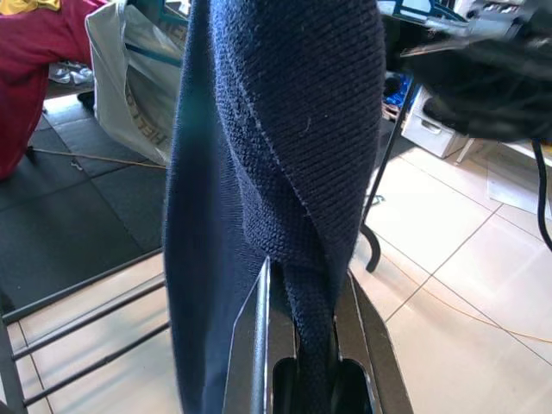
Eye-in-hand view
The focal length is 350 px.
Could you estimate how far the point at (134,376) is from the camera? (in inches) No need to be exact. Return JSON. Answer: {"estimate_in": 35}
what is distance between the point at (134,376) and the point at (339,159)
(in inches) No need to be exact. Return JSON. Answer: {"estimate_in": 39}
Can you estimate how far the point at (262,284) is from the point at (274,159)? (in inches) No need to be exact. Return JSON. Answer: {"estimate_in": 1}
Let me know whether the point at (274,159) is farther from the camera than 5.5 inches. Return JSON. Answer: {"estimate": false}
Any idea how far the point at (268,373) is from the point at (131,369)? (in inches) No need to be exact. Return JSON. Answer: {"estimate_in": 39}
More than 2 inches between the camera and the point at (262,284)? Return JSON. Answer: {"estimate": true}
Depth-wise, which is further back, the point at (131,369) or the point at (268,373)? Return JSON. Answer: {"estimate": "point at (131,369)"}
